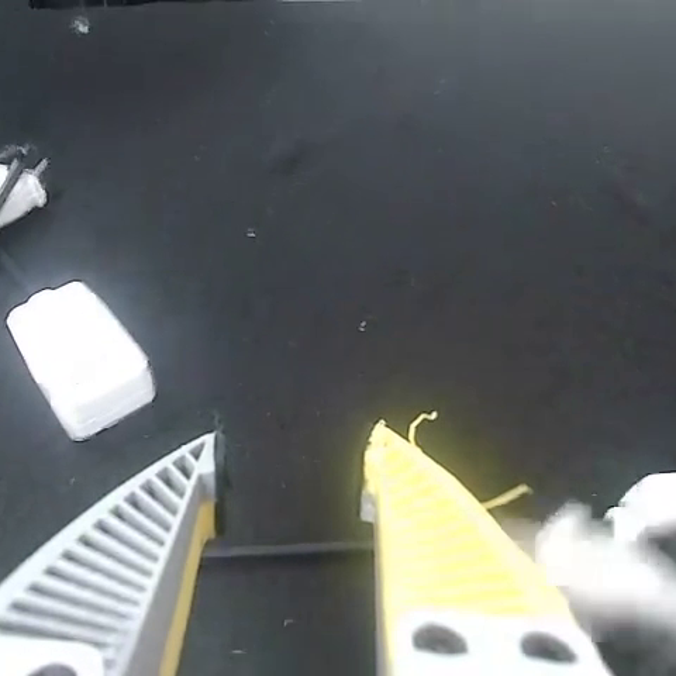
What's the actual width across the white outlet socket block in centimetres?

3.2

